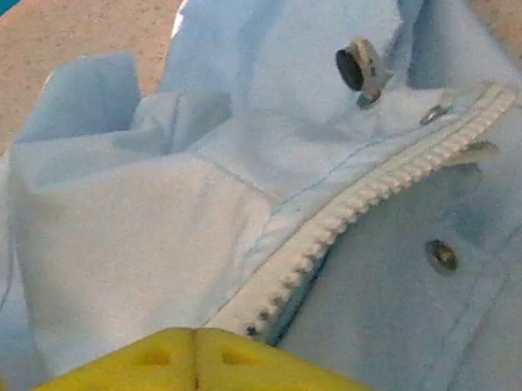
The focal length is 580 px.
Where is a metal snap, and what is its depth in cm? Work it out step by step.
Position in the image: (441, 256)
Edges: (428, 243), (455, 270)
Size in pixels = √((455 - 428)² + (270 - 243)²) = 38 px
True size ≈ 1.3 cm
Depth = focal length × true size / size in pixels = 580 × 1.3 / 38 = 19.8 cm
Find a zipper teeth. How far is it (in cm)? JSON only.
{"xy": [418, 160], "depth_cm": 13.6}
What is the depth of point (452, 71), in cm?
26.2
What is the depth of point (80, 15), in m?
0.518
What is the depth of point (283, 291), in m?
0.111
